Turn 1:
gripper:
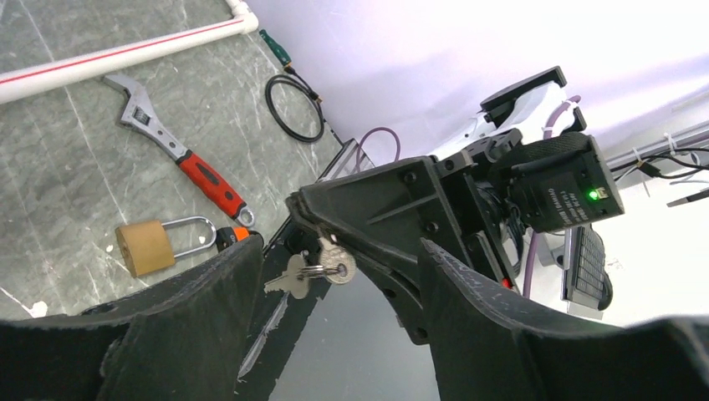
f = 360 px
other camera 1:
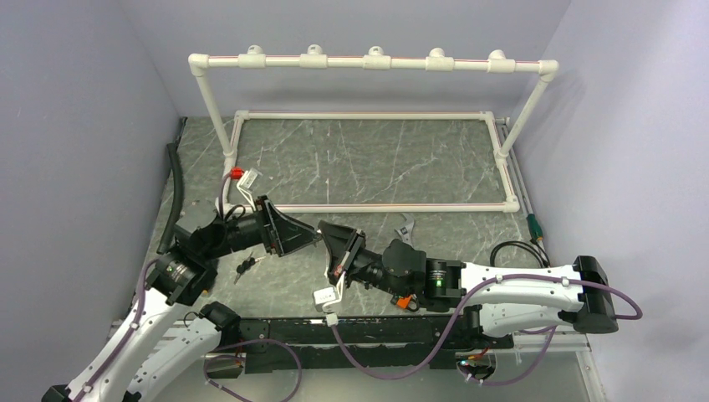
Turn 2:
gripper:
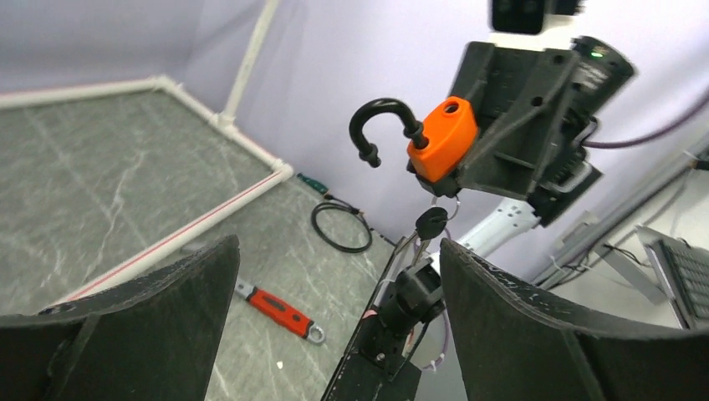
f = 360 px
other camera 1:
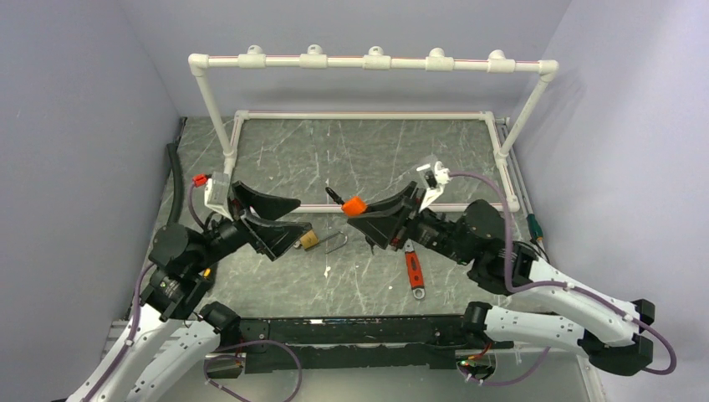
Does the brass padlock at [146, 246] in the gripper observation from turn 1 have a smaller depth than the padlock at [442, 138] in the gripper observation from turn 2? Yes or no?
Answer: No
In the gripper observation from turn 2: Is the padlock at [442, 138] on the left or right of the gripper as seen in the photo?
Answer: Right
